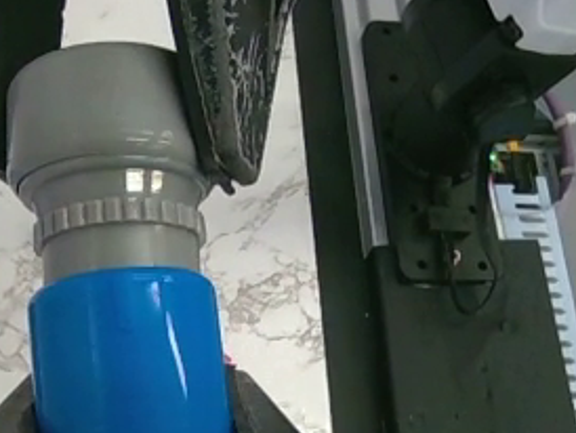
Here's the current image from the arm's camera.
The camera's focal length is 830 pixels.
Camera distance of point (486, 87)? I need it in metres. Digits only. -> 0.466
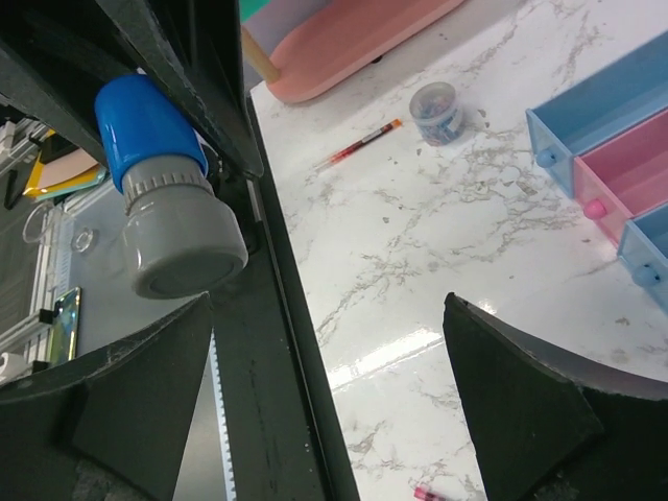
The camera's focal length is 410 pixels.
Camera distance of point (225, 275)? I need it in metres. Digits only. -> 0.120
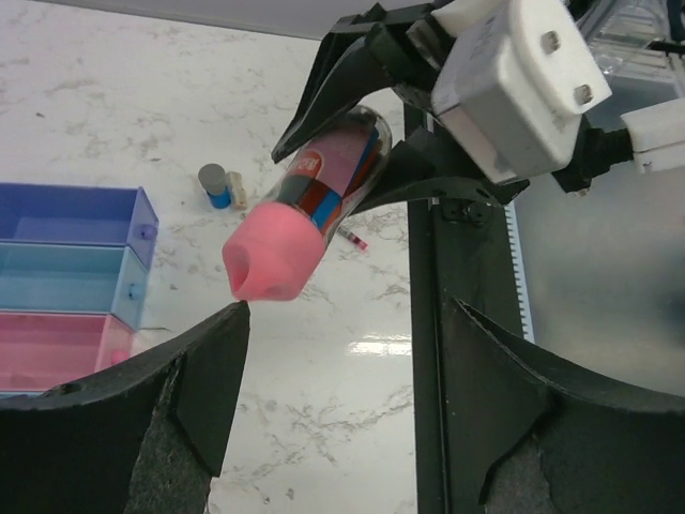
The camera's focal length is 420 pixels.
Camera distance of point (339, 291)? I need it in metres. Digits only. -> 0.543
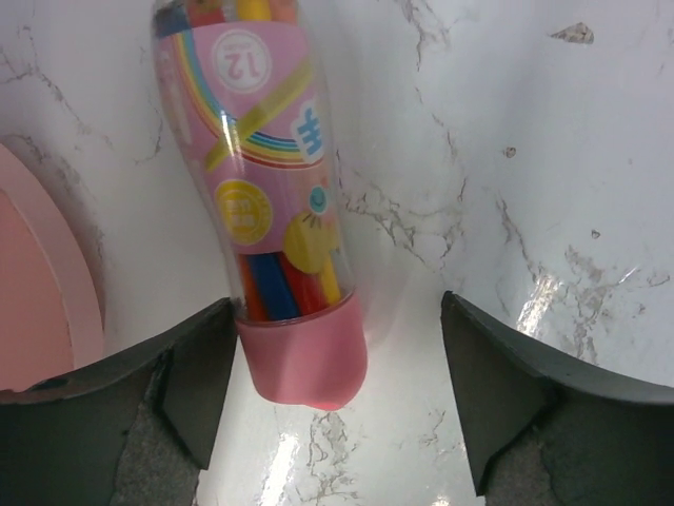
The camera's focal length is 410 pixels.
Camera distance of point (14, 229)? I need it in metres. Digits only. -> 0.153
